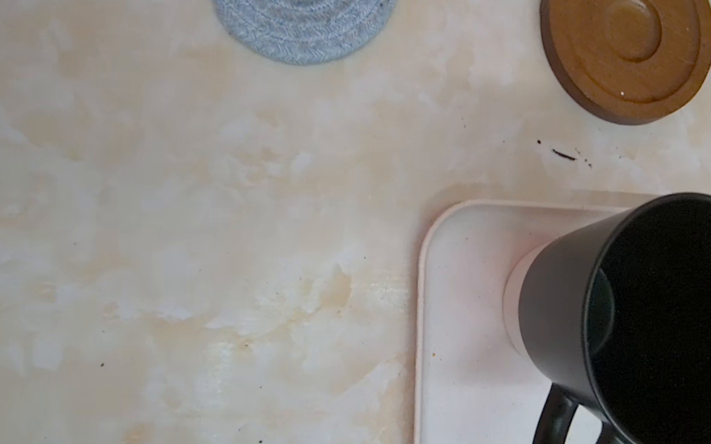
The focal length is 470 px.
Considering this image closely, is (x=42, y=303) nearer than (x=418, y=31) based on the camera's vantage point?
Yes

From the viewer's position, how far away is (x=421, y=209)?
0.26m

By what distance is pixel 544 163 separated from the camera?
0.26 m

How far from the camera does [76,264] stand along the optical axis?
248 millimetres

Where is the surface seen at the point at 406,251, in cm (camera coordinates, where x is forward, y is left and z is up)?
(25.4, -2.9, -1.5)

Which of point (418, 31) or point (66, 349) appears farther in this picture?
point (418, 31)

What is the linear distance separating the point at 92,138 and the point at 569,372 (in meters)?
0.24

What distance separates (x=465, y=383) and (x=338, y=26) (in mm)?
191

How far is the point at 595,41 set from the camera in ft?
0.86

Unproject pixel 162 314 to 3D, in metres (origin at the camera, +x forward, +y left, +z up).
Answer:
(0.247, 0.092, -0.043)

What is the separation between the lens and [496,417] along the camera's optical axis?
244 mm

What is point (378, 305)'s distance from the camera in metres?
0.25

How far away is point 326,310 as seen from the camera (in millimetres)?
249

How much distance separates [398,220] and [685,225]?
13.6 cm

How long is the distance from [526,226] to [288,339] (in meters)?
0.14

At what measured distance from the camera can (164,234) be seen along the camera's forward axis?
250mm

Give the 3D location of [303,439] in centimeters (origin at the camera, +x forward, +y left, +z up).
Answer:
(24.2, 2.5, -10.3)

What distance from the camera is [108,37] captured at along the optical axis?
0.26 m

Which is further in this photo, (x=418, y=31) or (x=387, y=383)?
(x=418, y=31)

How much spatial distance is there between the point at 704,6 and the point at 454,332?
24.1 cm

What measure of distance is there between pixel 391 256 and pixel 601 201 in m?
0.13
